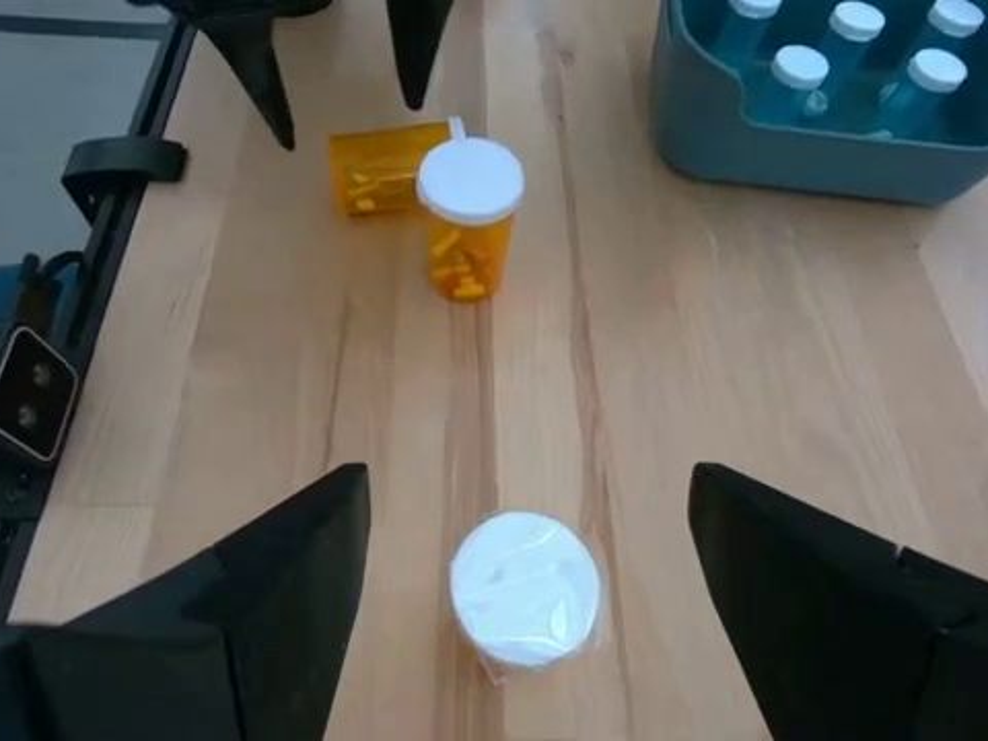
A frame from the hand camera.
Which lateral side of the bottle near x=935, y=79, as seen in the photo, are the fingertips on?
left
which direction does the close white cap near x=527, y=589 need to be dragged to reach the bottle, right or left?
right
What's the vertical direction in the image for the gripper to retreat from the close white cap near x=527, y=589?
up
If a person carried the close white cap near x=527, y=589 to the bottle, would they be moving it farther from the camera or closer to the camera?
farther
